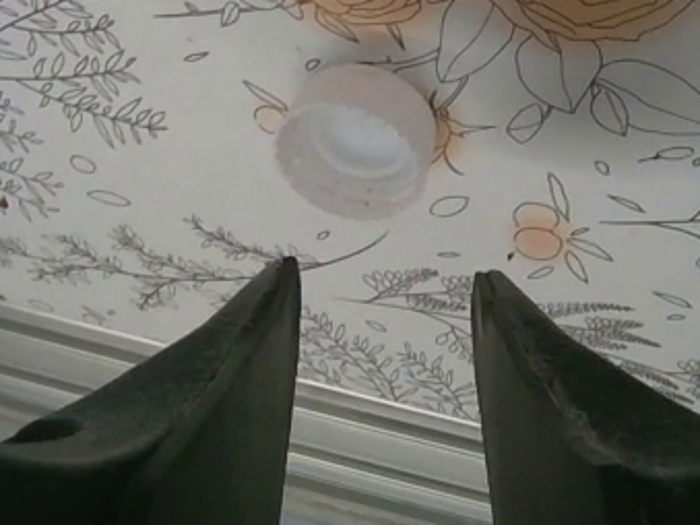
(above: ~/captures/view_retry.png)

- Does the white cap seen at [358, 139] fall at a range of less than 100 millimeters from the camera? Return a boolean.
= false
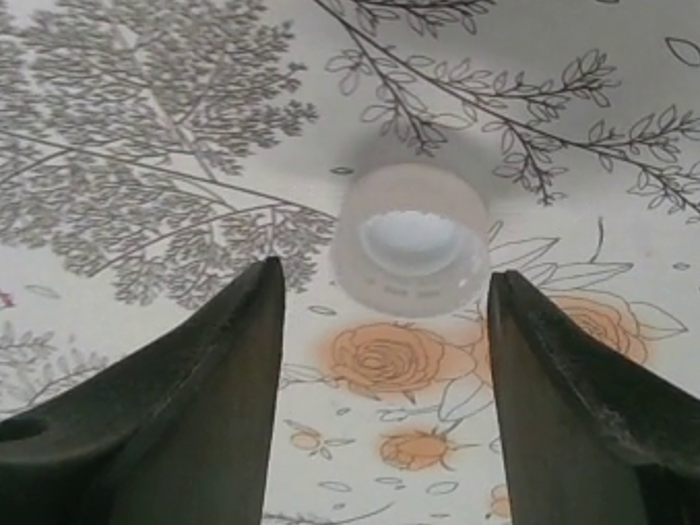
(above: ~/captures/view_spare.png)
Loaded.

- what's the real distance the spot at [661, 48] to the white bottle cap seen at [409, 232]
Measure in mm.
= 59
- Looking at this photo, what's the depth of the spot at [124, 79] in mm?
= 150
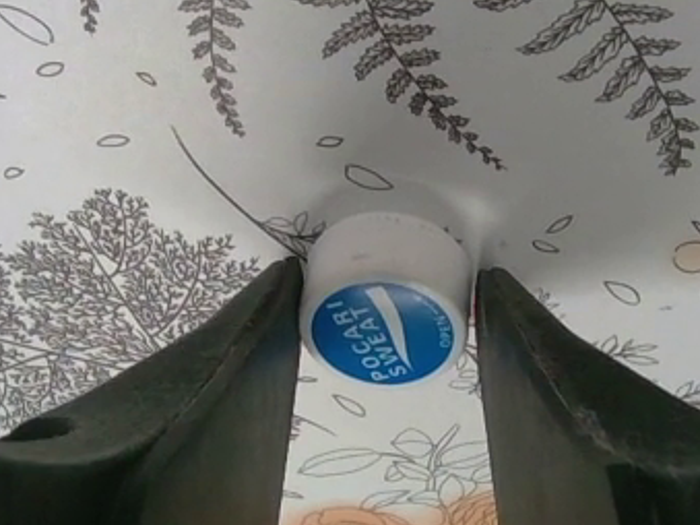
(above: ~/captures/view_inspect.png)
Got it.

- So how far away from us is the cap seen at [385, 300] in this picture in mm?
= 133
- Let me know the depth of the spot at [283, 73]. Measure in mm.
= 126
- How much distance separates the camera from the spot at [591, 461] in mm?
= 62
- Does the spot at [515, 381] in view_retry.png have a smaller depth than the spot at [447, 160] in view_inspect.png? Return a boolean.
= true
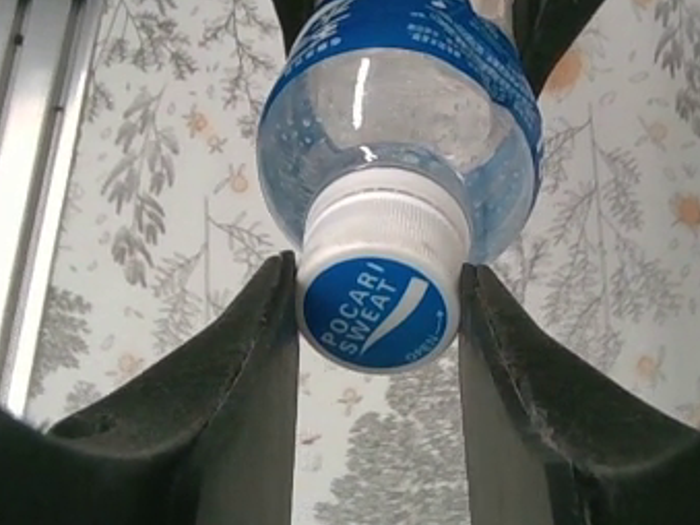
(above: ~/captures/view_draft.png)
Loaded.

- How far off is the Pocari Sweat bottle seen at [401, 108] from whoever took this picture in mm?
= 155
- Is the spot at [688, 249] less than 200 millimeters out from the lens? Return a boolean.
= false
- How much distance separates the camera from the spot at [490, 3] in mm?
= 202
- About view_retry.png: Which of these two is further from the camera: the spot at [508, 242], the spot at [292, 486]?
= spot at [292, 486]
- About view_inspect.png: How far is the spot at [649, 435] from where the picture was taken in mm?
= 73
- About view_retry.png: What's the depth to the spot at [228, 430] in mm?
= 88
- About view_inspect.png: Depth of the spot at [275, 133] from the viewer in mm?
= 134
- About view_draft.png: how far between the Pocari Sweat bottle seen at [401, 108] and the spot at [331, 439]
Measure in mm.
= 94
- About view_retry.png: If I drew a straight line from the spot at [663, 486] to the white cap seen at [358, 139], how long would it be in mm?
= 129
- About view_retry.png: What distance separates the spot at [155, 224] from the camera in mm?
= 209
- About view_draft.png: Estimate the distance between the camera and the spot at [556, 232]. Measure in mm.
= 435
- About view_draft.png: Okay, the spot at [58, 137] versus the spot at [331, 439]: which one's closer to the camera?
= spot at [331, 439]
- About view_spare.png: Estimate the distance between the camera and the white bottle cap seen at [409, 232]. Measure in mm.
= 162
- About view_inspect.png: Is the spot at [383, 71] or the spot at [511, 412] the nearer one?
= spot at [511, 412]
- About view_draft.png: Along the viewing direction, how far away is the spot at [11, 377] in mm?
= 412
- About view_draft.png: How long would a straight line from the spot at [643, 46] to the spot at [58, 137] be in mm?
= 336
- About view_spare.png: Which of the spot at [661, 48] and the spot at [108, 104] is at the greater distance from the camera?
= spot at [108, 104]
